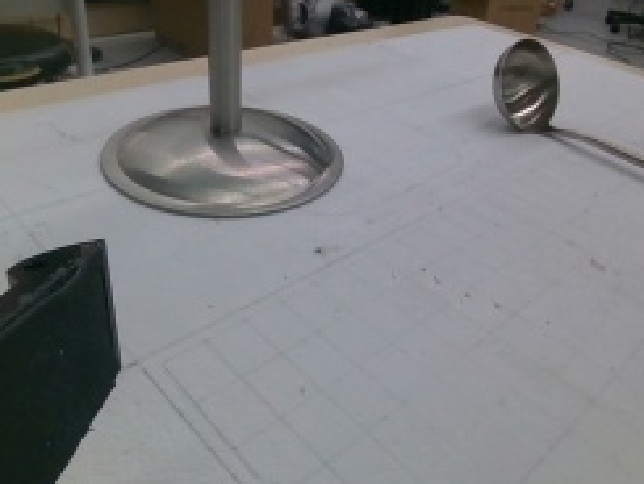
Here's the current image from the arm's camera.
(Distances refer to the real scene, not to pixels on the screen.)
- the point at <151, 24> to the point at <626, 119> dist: 224.1cm
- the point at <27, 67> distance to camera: 107.9cm
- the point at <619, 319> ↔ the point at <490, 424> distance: 10.3cm
